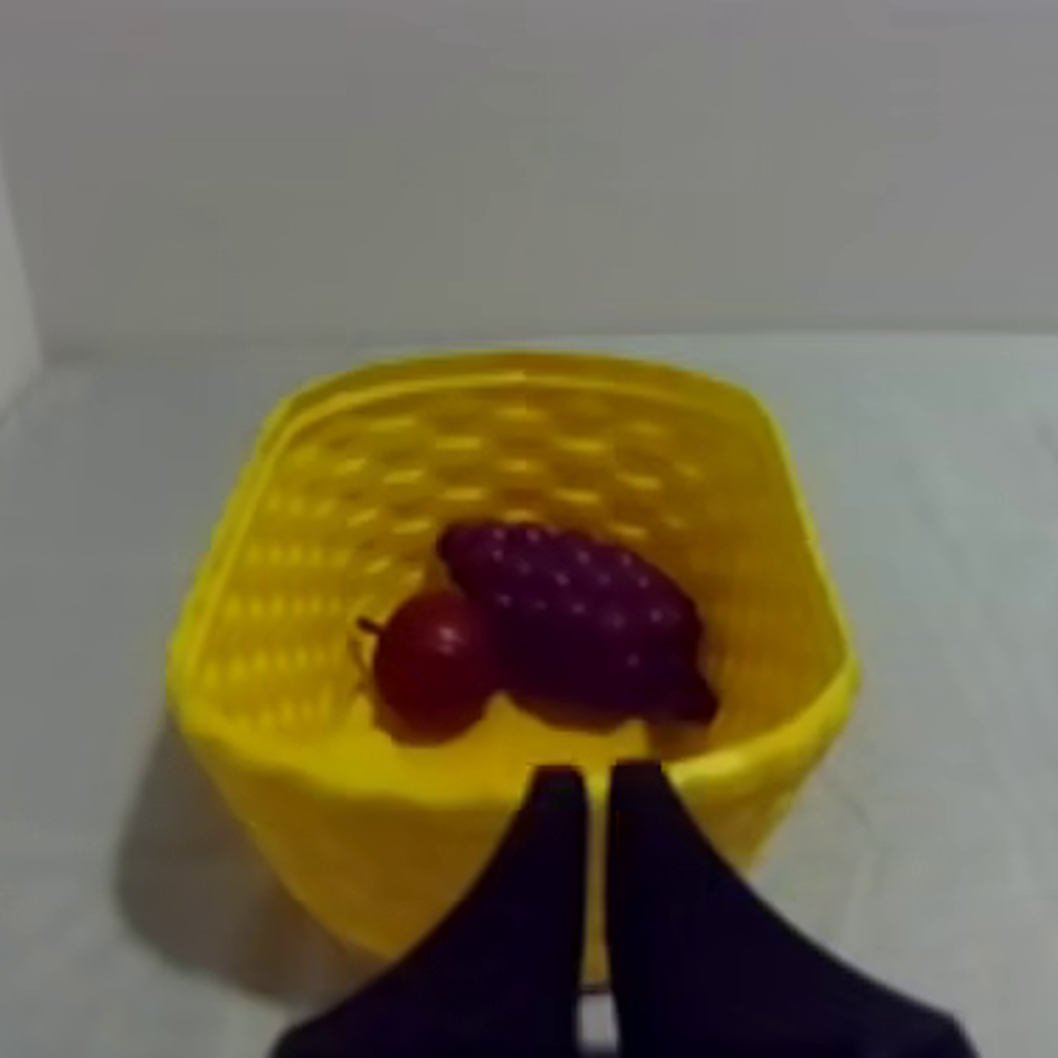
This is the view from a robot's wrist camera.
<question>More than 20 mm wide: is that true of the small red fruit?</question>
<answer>Yes.</answer>
